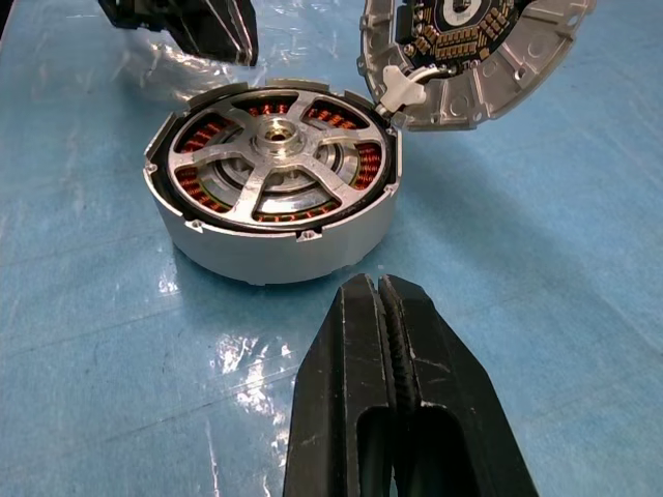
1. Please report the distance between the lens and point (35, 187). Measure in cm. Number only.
18.9
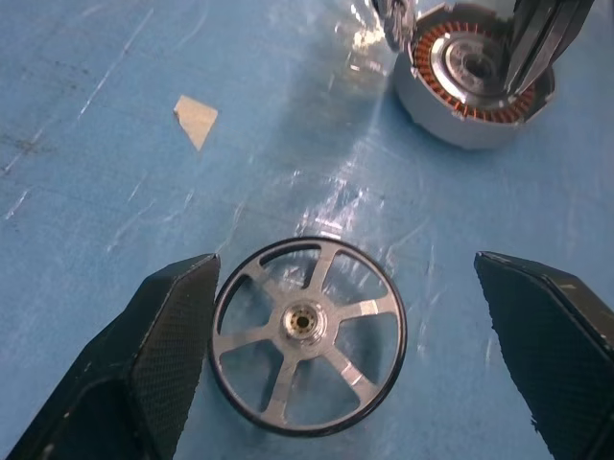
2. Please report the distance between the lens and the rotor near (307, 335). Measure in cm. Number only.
16.1
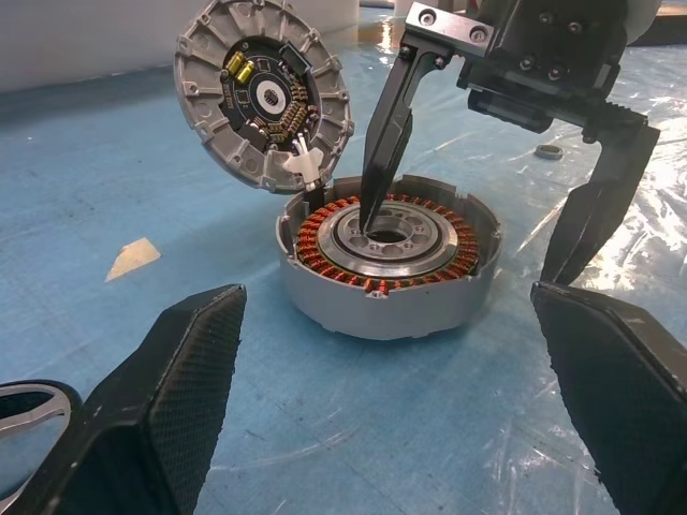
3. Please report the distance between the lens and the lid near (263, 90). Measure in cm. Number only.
18.1
